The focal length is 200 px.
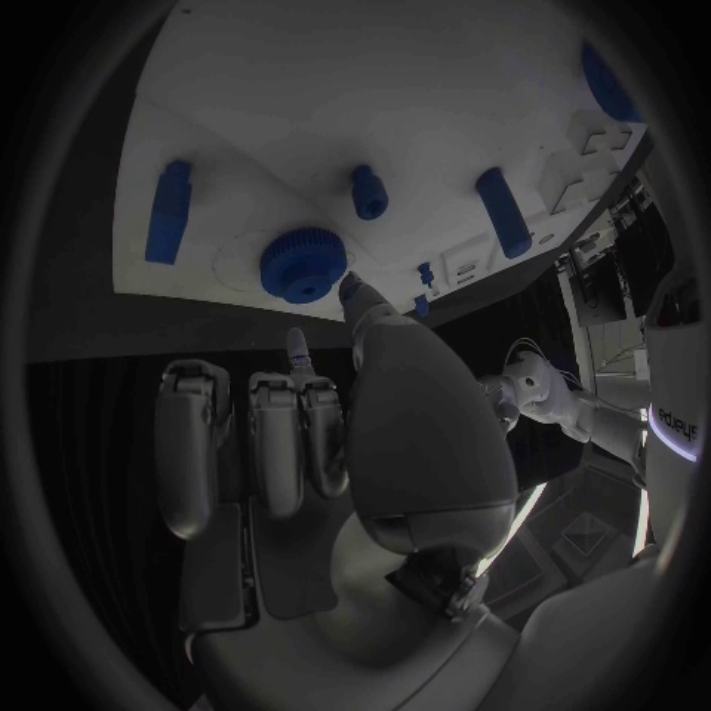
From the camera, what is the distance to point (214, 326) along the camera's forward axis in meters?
0.18

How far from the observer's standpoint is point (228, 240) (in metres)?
0.09

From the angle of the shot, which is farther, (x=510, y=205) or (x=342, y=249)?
(x=342, y=249)

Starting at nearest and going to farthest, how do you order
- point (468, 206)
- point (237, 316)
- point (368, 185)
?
point (368, 185), point (468, 206), point (237, 316)

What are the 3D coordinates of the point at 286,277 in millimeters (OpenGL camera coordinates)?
(-40, 38, -116)

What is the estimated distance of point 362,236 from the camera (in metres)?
0.11

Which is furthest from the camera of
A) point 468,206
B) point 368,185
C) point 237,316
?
point 237,316

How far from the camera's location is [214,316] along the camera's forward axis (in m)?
0.17

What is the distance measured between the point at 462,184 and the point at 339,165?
0.221 ft

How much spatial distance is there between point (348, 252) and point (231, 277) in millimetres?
88

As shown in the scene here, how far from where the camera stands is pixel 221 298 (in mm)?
140

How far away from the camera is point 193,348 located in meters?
0.21

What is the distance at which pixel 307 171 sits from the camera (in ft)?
0.20

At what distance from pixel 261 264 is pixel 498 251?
0.798 feet

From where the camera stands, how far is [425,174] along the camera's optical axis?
0.07 metres

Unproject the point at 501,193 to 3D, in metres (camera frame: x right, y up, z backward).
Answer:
(0.076, 0.065, -0.071)

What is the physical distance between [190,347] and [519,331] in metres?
1.64

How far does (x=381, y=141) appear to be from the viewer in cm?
5.6

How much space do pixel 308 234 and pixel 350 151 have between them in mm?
54

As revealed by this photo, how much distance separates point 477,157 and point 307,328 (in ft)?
0.86

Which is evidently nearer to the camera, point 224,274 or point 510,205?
point 510,205

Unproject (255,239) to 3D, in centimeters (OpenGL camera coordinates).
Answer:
(-5.5, 5.3, -9.9)

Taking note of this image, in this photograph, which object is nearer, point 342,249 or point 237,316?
point 342,249
